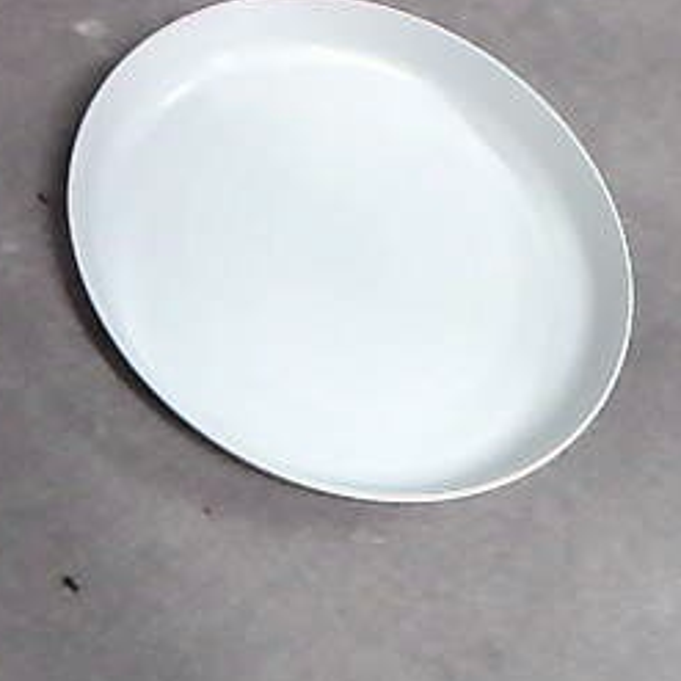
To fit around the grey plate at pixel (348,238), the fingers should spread 189 mm.
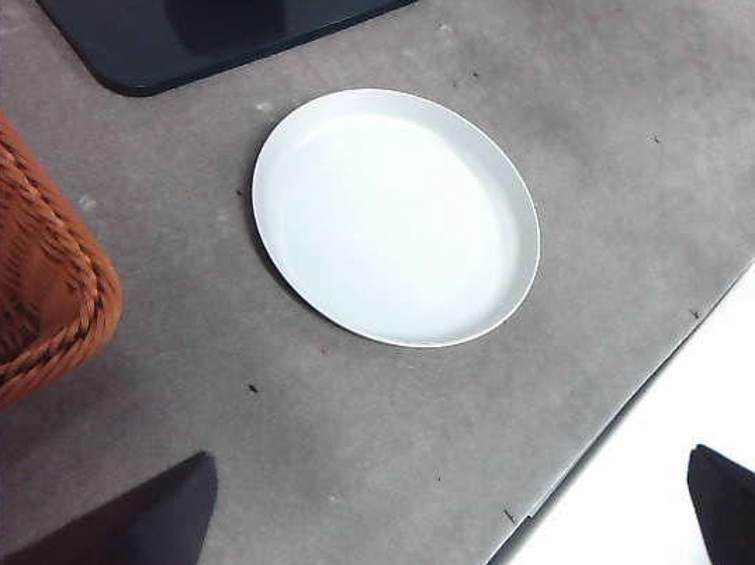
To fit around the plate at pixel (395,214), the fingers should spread 190 mm.
